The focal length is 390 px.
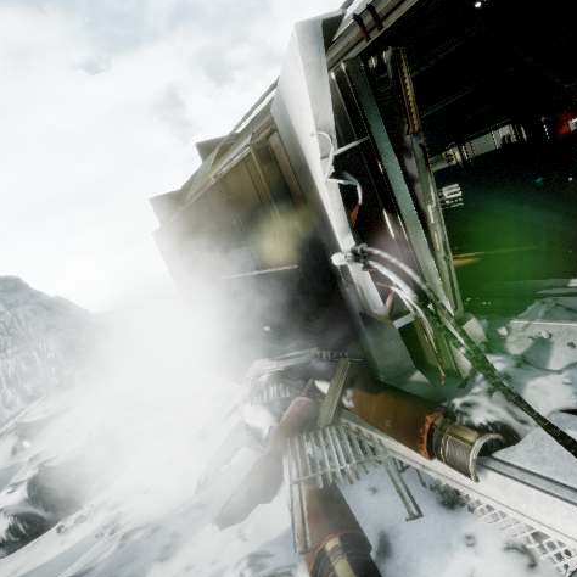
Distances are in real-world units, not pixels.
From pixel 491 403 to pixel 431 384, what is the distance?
0.84 meters

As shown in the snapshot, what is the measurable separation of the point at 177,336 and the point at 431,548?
9.03 m

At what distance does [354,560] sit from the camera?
212 cm

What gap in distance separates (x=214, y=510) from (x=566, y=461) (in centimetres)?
262

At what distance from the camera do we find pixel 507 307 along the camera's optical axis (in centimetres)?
501

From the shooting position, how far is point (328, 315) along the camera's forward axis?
185 inches

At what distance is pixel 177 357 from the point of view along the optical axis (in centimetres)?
931

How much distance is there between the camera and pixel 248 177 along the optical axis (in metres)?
4.60

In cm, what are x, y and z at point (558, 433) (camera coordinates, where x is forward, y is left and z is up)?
(197, -140, -75)

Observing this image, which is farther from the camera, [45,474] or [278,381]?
[45,474]

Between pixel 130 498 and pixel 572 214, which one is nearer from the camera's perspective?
pixel 130 498

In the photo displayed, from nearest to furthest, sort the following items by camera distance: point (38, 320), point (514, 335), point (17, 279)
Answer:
point (514, 335) → point (38, 320) → point (17, 279)

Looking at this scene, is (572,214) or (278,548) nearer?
(278,548)

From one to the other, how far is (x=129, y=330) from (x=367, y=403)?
11.7 metres

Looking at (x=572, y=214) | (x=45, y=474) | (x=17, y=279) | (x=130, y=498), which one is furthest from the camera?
(x=17, y=279)

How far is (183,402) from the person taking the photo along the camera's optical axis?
629 cm

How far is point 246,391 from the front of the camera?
490 cm

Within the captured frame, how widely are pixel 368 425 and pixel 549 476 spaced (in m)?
1.43

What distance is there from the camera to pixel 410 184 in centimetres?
298

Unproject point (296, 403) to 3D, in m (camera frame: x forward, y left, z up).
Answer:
(3.97, -0.10, -1.11)

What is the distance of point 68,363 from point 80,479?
7.25 m

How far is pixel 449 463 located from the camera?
94.3 inches

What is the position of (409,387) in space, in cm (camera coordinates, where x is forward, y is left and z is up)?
(324, -102, -81)
